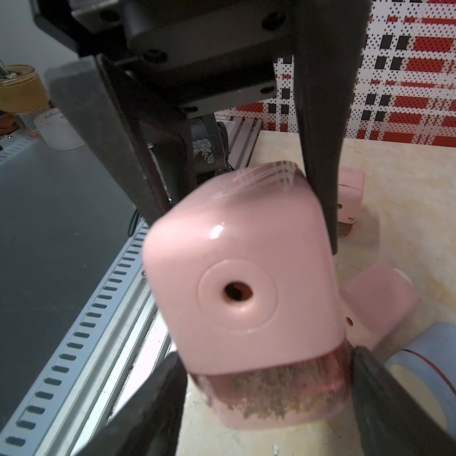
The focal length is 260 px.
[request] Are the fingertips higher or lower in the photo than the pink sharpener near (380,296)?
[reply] Lower
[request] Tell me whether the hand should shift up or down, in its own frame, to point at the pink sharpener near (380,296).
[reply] Down
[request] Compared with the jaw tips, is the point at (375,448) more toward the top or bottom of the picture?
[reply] Bottom
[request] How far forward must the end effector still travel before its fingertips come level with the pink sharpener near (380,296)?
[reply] 0.122 m
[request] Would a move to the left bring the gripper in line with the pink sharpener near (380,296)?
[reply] No
